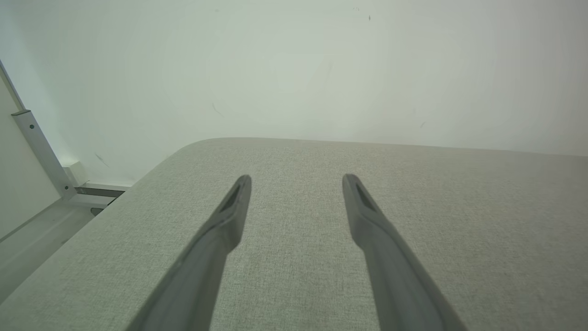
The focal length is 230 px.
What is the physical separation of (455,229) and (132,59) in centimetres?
81.6

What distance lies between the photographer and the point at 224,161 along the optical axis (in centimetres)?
40.9

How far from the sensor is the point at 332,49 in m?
0.54

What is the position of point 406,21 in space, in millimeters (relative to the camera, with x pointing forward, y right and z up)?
(501, 259, 358)

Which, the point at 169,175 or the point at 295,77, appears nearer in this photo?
the point at 169,175

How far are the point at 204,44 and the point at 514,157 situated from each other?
29.16 inches

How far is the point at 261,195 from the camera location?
0.31 metres

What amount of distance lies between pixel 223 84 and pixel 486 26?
65.9 cm

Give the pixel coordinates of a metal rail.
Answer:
[41,151]

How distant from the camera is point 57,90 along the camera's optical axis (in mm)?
662

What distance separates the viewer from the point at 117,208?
1.023 ft

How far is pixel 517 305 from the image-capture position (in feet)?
0.60

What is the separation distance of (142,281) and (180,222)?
78mm

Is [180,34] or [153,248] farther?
[180,34]

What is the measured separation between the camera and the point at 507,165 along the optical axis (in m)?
0.38

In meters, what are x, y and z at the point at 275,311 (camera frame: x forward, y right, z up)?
(0.187, -0.016, -0.116)

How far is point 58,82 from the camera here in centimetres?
64.9

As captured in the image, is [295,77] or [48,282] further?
[295,77]
